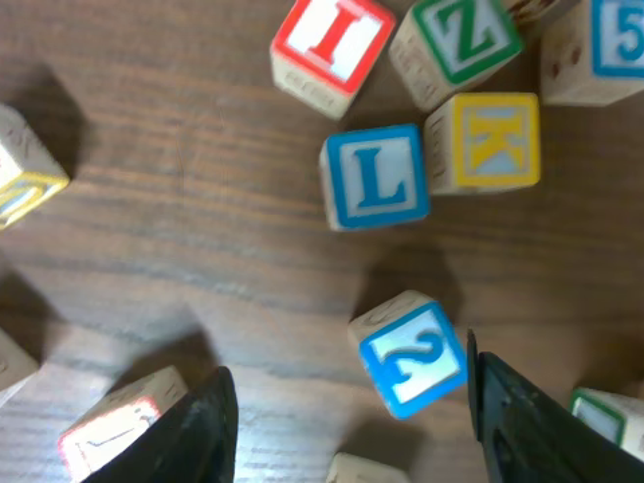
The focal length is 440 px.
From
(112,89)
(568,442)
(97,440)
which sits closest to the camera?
(568,442)

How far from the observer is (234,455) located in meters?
0.092

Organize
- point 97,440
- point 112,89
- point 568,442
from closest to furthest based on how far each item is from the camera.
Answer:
point 568,442 → point 97,440 → point 112,89

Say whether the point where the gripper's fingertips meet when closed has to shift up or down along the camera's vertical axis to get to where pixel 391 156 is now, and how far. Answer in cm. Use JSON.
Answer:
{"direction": "up", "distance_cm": 6.2}

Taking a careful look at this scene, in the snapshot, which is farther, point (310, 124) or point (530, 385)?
point (310, 124)

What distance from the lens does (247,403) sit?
6.60 inches

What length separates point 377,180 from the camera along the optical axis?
0.455 ft

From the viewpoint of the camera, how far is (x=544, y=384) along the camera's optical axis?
0.176m

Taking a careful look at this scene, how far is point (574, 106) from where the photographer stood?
0.574 ft

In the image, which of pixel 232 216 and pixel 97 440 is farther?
pixel 232 216

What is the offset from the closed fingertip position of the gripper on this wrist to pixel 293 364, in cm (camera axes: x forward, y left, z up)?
(7.4, 1.5, -1.3)

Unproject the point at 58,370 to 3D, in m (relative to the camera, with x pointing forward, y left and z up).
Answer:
(0.162, 0.096, -0.047)

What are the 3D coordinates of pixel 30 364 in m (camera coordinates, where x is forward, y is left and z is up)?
(0.159, 0.104, -0.044)

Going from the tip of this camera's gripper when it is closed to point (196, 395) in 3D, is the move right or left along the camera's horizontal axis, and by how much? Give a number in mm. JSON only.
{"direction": "left", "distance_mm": 26}

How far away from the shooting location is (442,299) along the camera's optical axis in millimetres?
172

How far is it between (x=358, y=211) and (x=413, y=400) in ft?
0.210

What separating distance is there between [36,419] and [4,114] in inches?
4.21

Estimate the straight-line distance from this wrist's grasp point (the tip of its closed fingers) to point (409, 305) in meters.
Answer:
0.060

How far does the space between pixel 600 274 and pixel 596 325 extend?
2.2 centimetres

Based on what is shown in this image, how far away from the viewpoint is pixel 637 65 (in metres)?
0.144

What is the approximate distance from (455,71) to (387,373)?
10.1 centimetres

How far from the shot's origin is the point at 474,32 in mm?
140

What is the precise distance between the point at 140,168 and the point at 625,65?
0.578 feet

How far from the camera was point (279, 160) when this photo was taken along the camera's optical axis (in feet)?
0.546

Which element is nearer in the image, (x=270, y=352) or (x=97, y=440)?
(x=97, y=440)

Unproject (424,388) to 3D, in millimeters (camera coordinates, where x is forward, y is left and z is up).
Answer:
(140, -34, -48)
